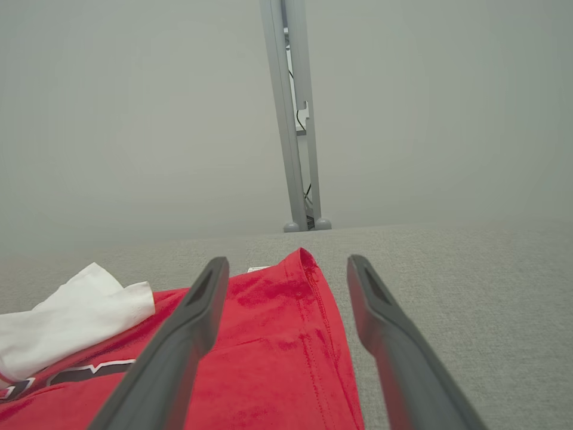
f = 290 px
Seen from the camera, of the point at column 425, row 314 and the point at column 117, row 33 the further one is the point at column 117, row 33.
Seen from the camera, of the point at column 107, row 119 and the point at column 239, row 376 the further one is the point at column 107, row 119.
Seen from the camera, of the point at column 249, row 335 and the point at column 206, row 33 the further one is the point at column 206, row 33.
